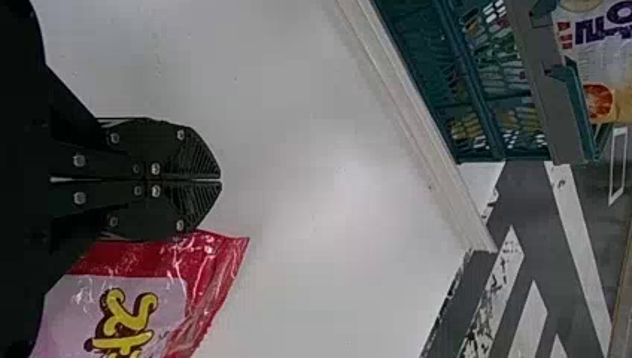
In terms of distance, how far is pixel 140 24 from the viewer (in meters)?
0.21

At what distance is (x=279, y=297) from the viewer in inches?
11.11

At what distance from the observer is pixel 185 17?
23.0 centimetres

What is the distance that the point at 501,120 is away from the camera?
36.6 cm

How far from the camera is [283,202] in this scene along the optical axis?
28.4cm

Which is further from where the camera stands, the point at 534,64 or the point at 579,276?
the point at 579,276

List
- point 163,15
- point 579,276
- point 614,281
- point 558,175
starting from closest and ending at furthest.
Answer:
point 163,15 < point 558,175 < point 579,276 < point 614,281

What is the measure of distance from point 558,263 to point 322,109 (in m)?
3.80

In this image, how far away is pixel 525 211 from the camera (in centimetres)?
260.5

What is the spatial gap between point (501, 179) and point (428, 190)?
220.6 centimetres

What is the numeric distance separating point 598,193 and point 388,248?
5.16 metres

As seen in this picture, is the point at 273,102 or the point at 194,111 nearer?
the point at 194,111

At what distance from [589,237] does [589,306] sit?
34.46 inches

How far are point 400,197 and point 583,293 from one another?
4.76 meters

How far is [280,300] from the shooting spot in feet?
0.93

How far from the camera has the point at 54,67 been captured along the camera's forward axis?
0.608 ft

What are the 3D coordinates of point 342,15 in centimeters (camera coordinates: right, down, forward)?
(2.0, -15.6, 31.1)

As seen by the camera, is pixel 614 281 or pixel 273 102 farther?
pixel 614 281

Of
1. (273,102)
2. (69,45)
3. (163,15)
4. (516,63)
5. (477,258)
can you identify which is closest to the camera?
(69,45)

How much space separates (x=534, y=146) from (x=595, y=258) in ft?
16.66

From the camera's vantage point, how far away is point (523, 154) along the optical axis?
38.0cm

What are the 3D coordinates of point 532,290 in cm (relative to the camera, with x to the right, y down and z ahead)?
(181.7, 96.6, 275.4)

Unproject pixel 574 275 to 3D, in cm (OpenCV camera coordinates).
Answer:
(280.5, 108.1, 355.0)
